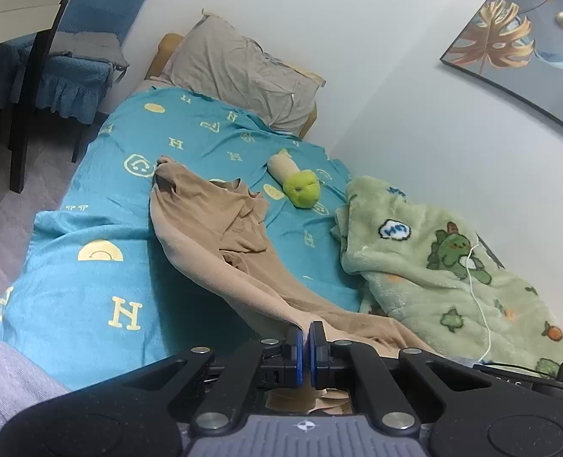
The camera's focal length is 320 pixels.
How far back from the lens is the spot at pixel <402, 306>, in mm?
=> 570
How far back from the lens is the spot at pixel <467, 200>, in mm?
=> 1014
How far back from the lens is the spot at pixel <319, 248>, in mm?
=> 823
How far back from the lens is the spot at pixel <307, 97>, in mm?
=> 1413
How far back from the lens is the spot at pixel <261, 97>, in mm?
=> 1295
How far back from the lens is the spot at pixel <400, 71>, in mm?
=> 1486
